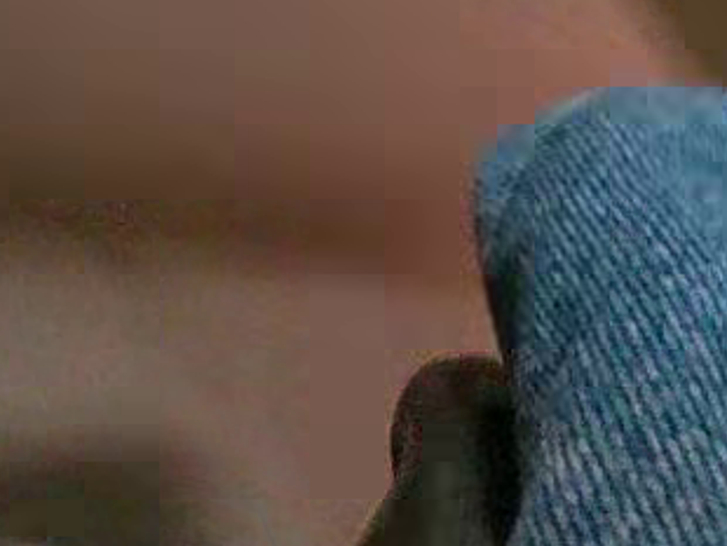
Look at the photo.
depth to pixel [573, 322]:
6.3 centimeters
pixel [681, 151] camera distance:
7.1 centimeters
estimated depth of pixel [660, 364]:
5.9 centimeters
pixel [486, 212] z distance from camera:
8.2 centimeters
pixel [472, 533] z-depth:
6.3 centimeters
